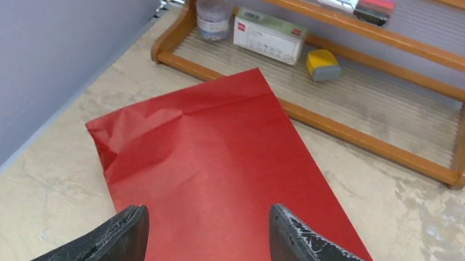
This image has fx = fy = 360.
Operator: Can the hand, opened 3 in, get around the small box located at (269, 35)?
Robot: Yep
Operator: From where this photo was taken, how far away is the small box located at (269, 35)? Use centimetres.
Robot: 55.0 cm
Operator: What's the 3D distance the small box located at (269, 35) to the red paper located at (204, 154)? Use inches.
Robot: 10.2 in
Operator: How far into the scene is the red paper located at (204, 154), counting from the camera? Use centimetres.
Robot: 39.5 cm
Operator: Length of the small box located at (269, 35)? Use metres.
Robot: 0.112 m
